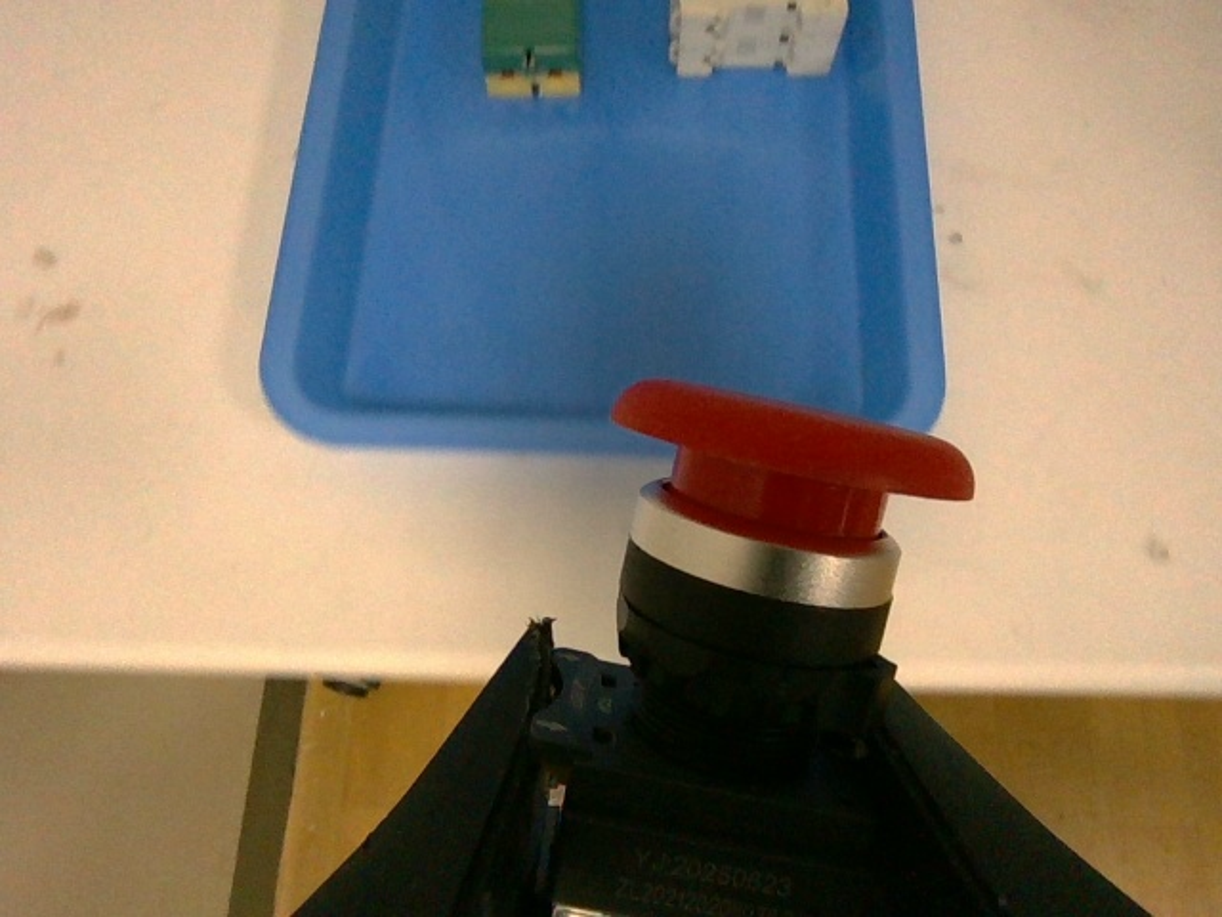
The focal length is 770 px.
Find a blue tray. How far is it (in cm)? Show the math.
Pixel: (611, 287)
Endpoints: (285, 228), (930, 228)
Span in pixels = 930 - 285 = 645 px
Physical span ≈ 26.0 cm
Distance = focal length * physical span / span in pixels = 770 * 26.0 / 645 = 31.0 cm
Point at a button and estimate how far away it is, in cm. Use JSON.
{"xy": [785, 516], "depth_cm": 7.6}
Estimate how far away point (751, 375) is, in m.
0.32
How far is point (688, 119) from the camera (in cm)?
35.3
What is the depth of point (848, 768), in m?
0.08
